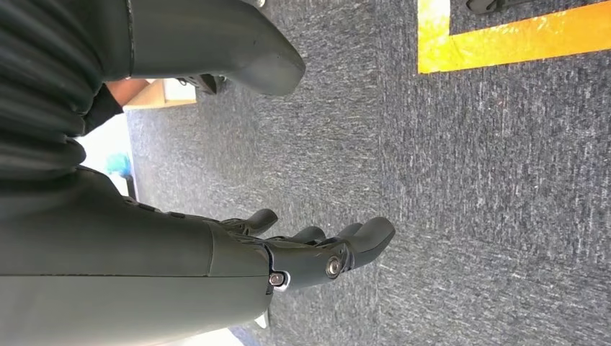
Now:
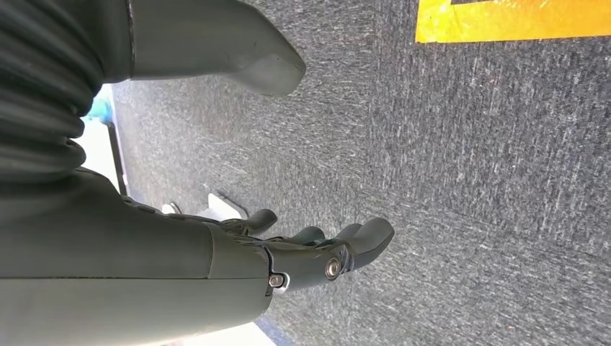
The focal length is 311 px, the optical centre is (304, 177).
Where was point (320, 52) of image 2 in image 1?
[327, 92]
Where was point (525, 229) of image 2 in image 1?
[560, 253]
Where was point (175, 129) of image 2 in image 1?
[190, 177]
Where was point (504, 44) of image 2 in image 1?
[507, 66]
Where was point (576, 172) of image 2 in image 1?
[605, 188]
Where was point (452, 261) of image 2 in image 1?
[484, 294]
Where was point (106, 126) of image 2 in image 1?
[124, 179]
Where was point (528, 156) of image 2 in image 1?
[550, 175]
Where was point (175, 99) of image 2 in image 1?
[190, 148]
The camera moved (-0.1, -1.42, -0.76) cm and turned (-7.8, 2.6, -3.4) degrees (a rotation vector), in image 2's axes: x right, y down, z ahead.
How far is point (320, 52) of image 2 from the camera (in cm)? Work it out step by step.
Same point in image 1: (327, 92)
Lens distortion: small
Corrected for the turn = (327, 92) rotated by (7.8, -2.6, 3.4) degrees = (320, 46)
Disparity in y = 46 - 52 = -6 px, too small to triangulate
Depth: about 85.2 cm
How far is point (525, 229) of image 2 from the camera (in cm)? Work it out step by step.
Same point in image 1: (560, 253)
Lens distortion: small
Corrected for the turn = (560, 253) rotated by (7.8, -2.6, 3.4) degrees = (528, 221)
Disparity in y = 221 - 229 = -8 px, too small to triangulate
Depth: about 56.3 cm
